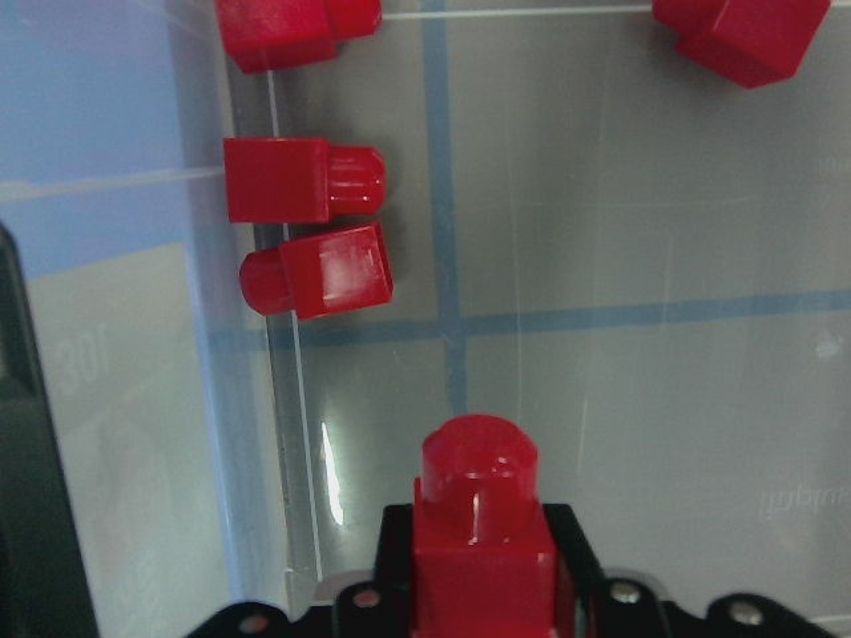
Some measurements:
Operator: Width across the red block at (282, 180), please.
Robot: approx. 30mm
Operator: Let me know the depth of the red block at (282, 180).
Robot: approx. 227mm
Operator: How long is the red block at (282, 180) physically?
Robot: approx. 59mm
